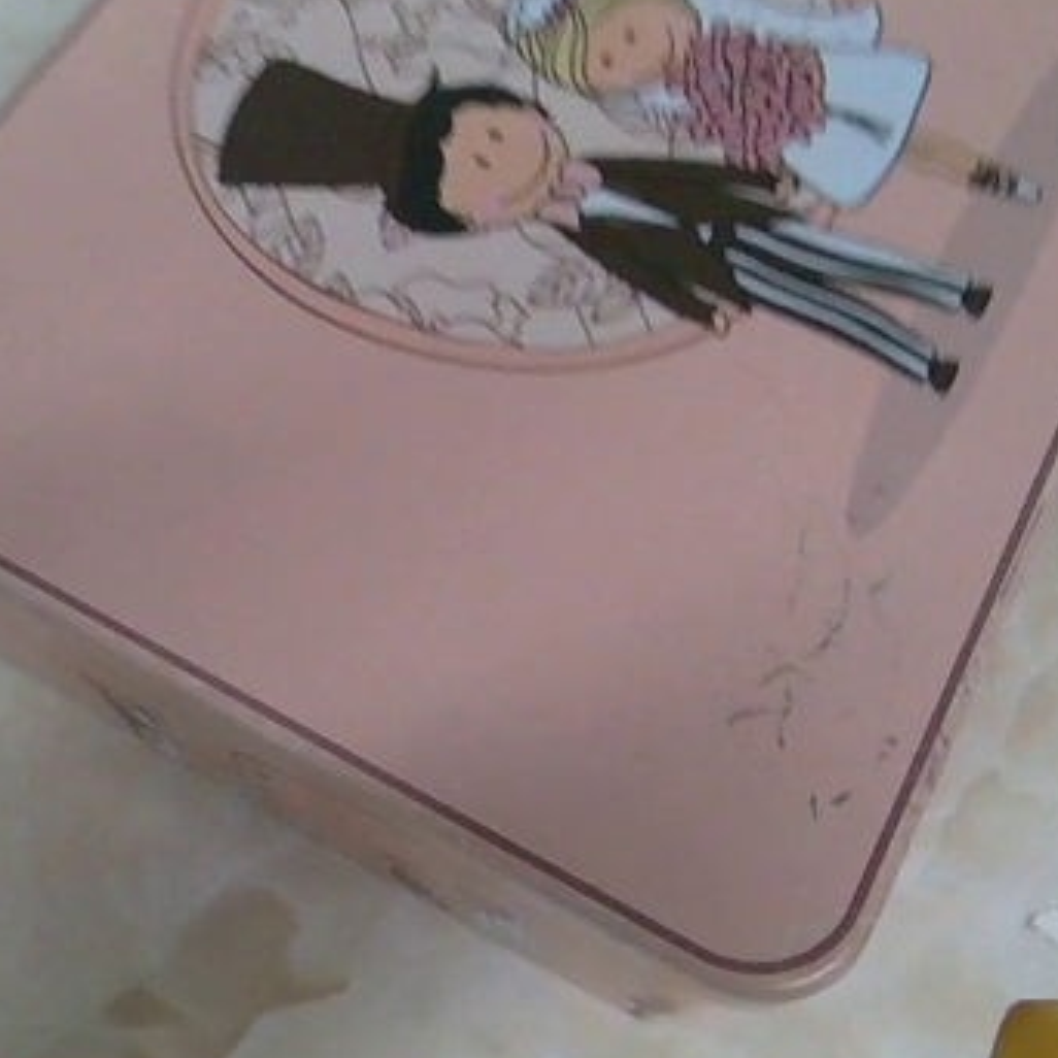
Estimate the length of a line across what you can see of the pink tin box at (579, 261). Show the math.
True size ≈ 17.3 cm
Endpoints: (70, 34), (1050, 472)
Apparent size = √((1050 − 70)² + (472 − 34)²) = 1073 px
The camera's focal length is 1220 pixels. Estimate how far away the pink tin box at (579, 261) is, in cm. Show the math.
Distance from the camera = focal length × true size / apparent size = 1220 × 17.3 / 1073 = 19.7 cm
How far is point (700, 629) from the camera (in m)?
0.165
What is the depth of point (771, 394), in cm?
17.8
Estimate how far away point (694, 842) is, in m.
0.154
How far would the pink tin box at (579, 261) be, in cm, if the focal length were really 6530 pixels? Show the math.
Distance from the camera = focal length × true size / apparent size = 6530 × 17.3 / 1073 = 105.3 cm
